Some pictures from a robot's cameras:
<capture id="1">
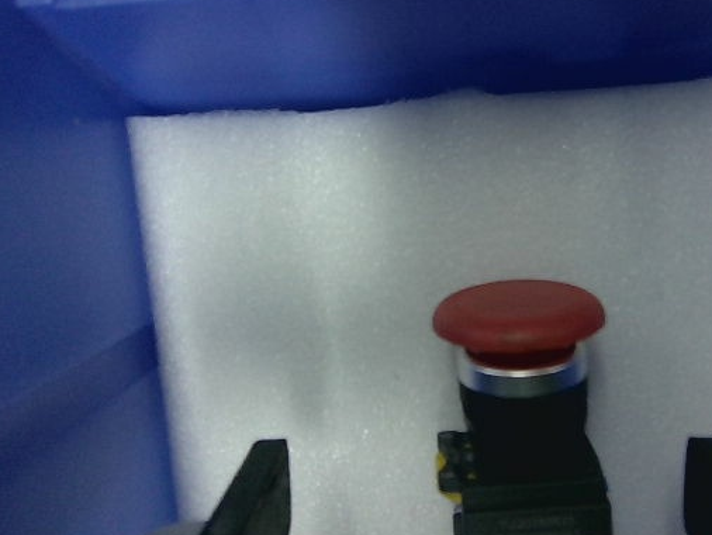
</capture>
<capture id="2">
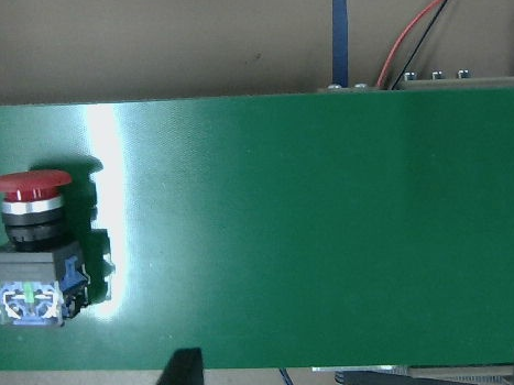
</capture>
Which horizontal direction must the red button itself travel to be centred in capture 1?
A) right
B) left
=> B)
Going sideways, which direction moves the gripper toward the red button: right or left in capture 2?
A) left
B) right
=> A)
